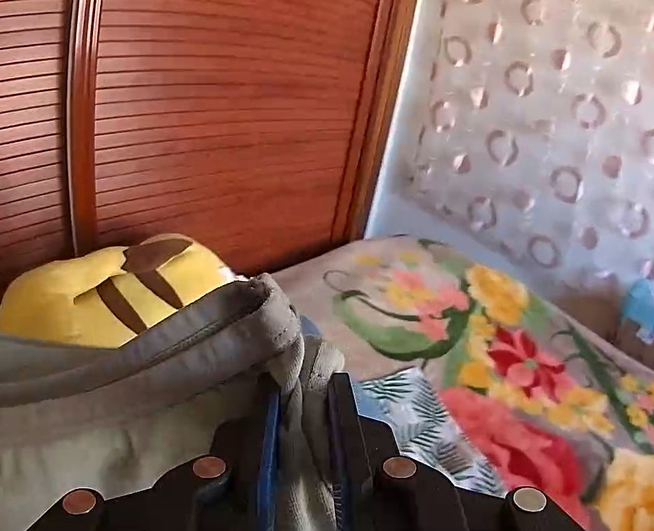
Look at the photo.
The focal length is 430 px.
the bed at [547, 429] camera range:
0.66m
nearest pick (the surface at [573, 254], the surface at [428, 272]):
the surface at [428, 272]
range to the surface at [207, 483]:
0.07m
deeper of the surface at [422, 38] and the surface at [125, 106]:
the surface at [422, 38]
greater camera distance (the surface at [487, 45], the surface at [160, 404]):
the surface at [487, 45]
